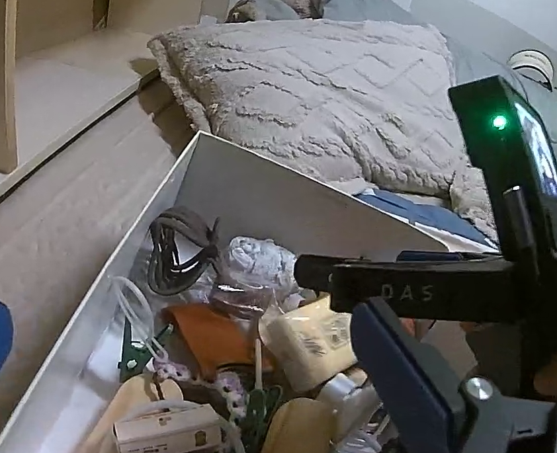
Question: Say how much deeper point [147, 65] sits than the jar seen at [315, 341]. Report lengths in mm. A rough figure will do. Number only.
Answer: 443

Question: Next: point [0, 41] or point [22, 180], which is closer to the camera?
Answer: point [0, 41]

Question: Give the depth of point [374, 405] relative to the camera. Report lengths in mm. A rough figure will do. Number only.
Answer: 243

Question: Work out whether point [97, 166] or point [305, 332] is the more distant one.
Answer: point [97, 166]

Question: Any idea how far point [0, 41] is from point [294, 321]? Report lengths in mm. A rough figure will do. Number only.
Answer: 342

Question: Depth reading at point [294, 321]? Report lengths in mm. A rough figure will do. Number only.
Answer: 283

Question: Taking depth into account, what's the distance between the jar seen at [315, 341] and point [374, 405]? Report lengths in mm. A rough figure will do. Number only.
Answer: 61

